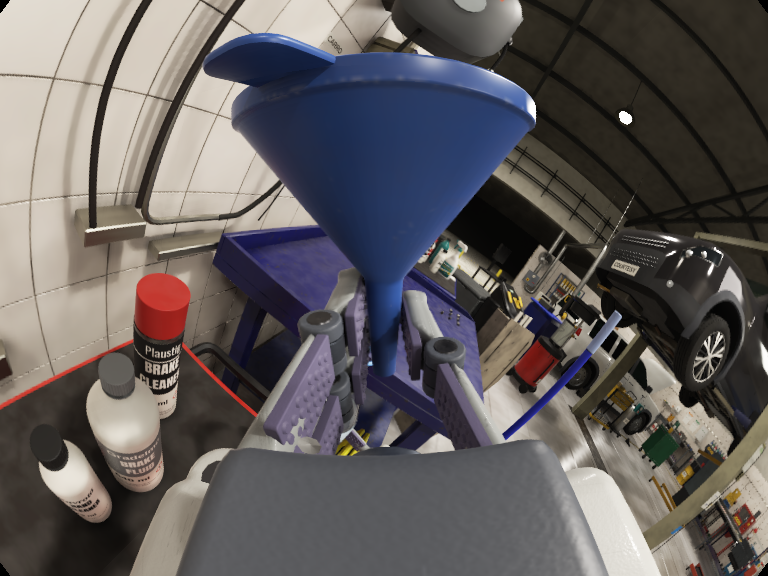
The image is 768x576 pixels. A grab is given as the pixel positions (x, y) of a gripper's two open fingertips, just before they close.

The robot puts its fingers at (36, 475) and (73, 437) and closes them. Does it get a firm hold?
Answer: Yes

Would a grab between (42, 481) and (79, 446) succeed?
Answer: Yes

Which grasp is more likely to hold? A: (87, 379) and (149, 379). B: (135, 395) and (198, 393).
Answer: A

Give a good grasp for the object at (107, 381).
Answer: [[83, 402], [157, 395]]

